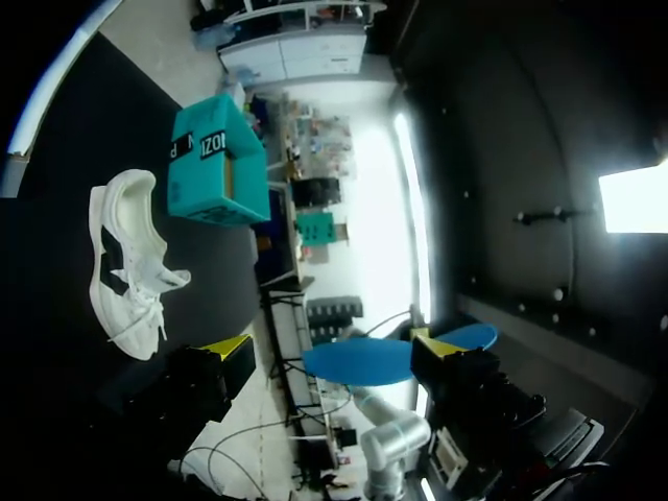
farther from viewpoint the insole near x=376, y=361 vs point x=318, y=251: Point x=318, y=251
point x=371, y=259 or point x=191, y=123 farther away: Point x=371, y=259
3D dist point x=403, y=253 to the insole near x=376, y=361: 3.21 metres
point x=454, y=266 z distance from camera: 3.05 metres
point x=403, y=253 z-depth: 3.30 metres
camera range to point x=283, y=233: 2.81 metres
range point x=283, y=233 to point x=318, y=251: 0.58 metres
